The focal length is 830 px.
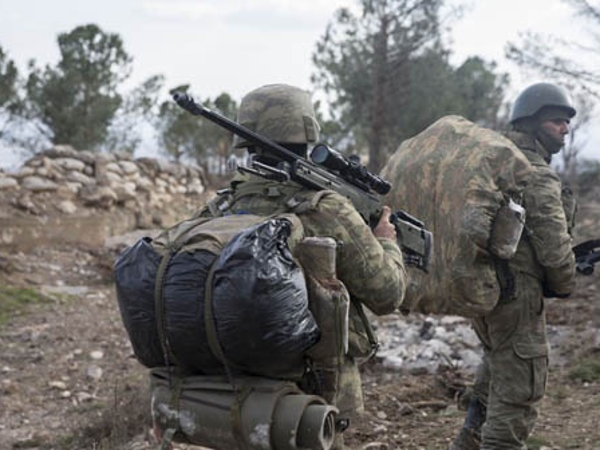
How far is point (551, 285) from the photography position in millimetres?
3615

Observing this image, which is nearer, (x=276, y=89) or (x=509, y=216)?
(x=276, y=89)

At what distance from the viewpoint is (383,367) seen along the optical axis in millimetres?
6077

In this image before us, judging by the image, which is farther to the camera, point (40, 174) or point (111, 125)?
point (111, 125)

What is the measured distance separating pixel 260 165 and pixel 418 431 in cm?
256

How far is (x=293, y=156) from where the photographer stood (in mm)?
2698

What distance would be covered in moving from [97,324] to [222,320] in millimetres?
6116

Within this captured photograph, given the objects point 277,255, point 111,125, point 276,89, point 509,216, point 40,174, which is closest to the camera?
point 277,255

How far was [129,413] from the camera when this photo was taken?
5043mm

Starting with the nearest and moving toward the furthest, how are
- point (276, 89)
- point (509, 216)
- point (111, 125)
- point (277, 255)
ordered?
1. point (277, 255)
2. point (276, 89)
3. point (509, 216)
4. point (111, 125)

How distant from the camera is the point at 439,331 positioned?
6.82 m

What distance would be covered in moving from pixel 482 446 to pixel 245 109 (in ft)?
5.89

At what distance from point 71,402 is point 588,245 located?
3717mm

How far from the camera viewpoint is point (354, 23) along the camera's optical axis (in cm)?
1666

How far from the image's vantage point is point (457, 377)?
18.5 feet

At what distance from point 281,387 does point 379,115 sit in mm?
13285

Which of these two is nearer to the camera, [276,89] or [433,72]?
[276,89]

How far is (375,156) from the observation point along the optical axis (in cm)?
1542

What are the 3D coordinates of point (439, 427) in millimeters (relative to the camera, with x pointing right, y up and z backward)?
(795, -1153, -4697)

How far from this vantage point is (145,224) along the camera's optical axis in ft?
44.6

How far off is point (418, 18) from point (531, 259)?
13.6 metres

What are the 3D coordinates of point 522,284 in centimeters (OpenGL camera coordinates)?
(96, -26, -354)

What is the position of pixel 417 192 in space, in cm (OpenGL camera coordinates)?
(52, 15, -369)
